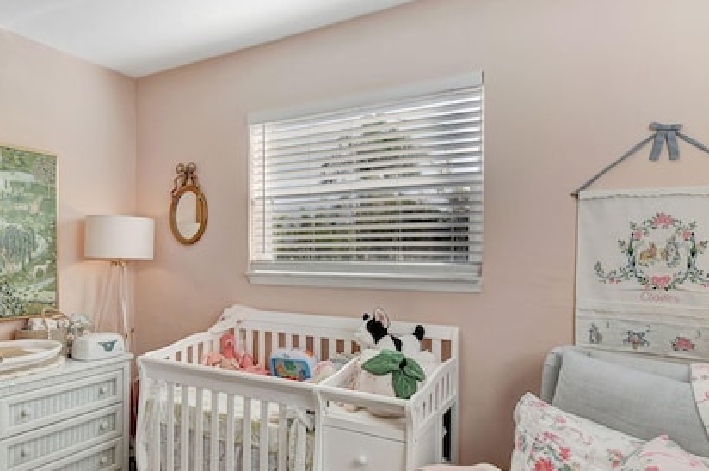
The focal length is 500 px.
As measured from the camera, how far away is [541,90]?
2.22 m

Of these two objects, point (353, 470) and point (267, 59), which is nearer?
point (353, 470)

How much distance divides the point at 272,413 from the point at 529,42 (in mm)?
1939

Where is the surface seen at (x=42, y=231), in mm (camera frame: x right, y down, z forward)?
(-1793, -25, 2633)

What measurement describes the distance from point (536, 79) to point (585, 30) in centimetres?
25

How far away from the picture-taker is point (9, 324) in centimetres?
250

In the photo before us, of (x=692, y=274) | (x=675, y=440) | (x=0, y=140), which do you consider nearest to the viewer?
(x=675, y=440)

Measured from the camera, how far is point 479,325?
2300 millimetres

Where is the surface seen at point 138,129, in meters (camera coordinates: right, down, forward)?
(-1.51, -0.74, 3.29)

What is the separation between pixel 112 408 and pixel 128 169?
158 centimetres

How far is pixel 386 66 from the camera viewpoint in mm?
2517

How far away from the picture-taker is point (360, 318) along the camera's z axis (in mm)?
2541

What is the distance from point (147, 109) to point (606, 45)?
8.77ft

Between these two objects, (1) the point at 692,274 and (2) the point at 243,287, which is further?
(2) the point at 243,287

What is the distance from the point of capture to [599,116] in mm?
2117

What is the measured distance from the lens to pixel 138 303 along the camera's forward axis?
3.23 metres

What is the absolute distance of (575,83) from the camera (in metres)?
2.16

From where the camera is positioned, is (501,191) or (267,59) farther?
(267,59)

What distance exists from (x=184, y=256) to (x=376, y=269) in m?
1.30

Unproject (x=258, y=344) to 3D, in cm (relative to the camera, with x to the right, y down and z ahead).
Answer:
(-56, 62, 277)

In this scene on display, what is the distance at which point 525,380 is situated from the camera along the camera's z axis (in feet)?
7.24

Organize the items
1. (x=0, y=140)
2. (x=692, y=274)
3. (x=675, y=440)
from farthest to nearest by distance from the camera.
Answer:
1. (x=0, y=140)
2. (x=692, y=274)
3. (x=675, y=440)

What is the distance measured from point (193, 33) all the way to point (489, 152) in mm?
1692
